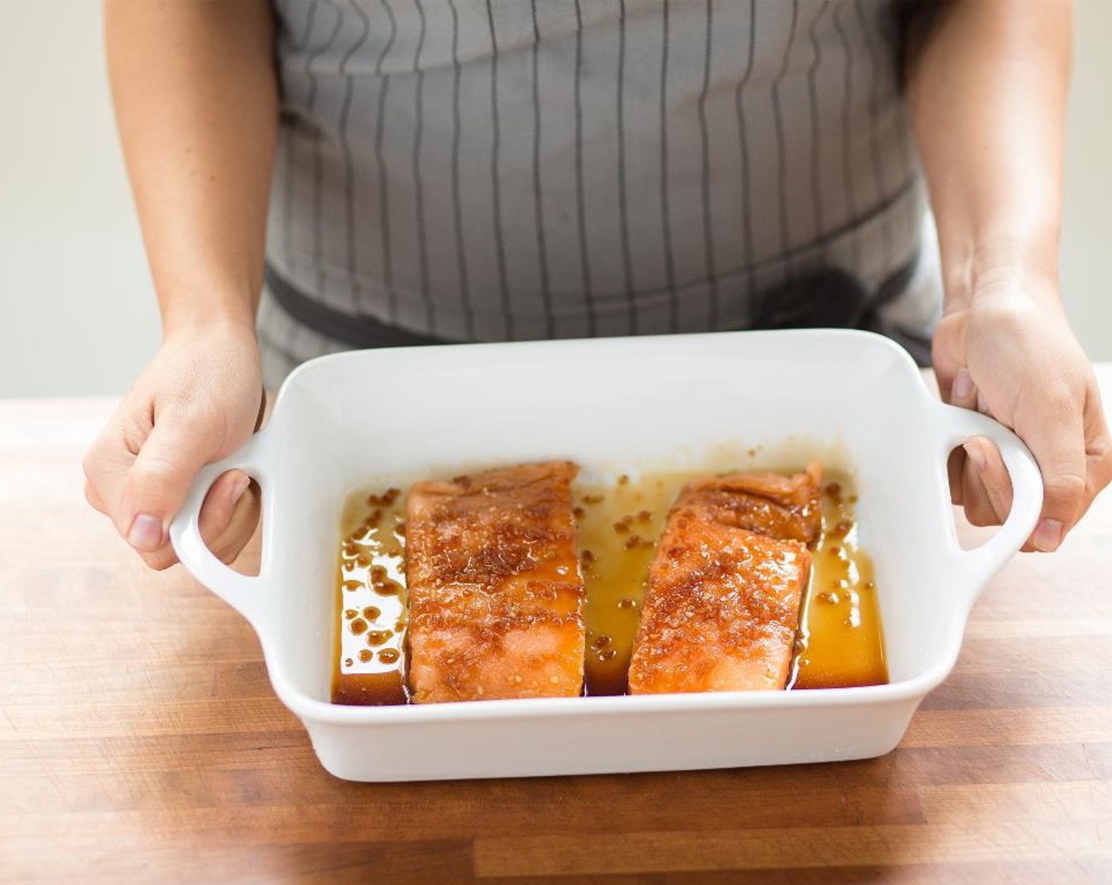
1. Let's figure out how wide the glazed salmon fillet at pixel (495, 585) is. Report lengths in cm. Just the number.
6.8
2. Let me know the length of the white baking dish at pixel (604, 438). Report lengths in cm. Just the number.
33.8
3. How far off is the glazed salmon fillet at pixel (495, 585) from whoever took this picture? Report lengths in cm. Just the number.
74.2
